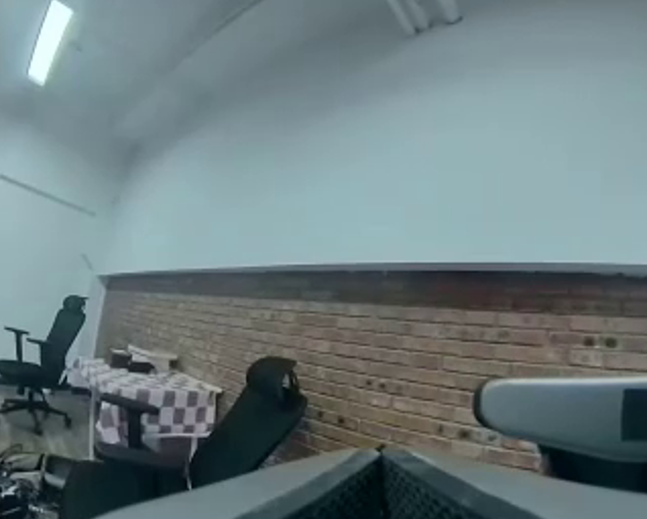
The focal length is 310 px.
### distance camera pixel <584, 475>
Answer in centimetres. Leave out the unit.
8.4

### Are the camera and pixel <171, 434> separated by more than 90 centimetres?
Yep.

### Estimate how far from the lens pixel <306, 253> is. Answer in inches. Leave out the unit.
54.1

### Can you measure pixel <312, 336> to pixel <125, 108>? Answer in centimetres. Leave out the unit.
341.5

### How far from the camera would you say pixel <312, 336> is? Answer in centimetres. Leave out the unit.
137.9

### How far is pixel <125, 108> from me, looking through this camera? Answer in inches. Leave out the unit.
121.3

